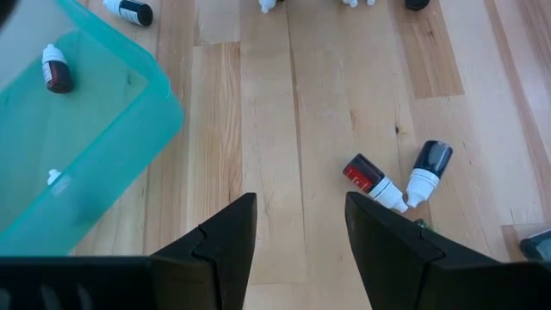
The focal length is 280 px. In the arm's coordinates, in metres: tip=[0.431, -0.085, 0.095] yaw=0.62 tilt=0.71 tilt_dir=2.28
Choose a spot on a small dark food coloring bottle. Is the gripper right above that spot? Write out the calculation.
Small dark food coloring bottle: at (56, 72)
Spot straight below the gripper: (302, 231)
Gap right in the picture ≈ -0.209 m
Gap up in the picture ≈ 0.134 m
Picture right, in the arm's axes = (cos(yaw), sin(yaw)) = (cos(0.62), sin(0.62)) = (0.814, 0.581)
Picture up, in the arm's axes = (-sin(yaw), cos(yaw)) = (-0.581, 0.814)
Move = gap right × picture right + gap up × picture up = -0.209 × (0.814, 0.581) + 0.134 × (-0.581, 0.814) = (-0.248, -0.012) m
Goal = tip + move = (0.431, -0.085) + (-0.248, -0.012) = (0.183, -0.097) m
Distance to move = √((-0.248)² + (-0.012)²) = 0.248 m
Lined up (within 0.02 m)? 0.248 ≥ 0.02, so no
